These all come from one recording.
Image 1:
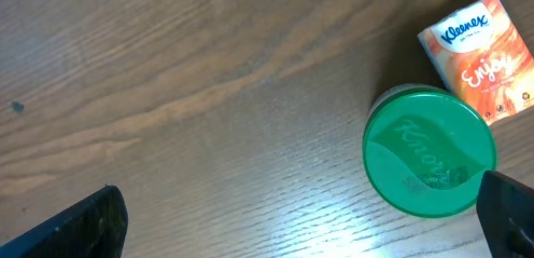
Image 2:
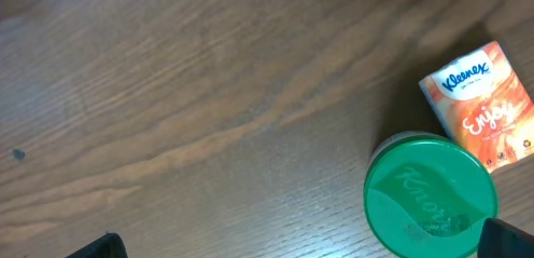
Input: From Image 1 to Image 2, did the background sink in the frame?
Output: yes
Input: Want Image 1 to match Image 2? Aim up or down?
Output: up
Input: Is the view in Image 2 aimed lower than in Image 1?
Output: no
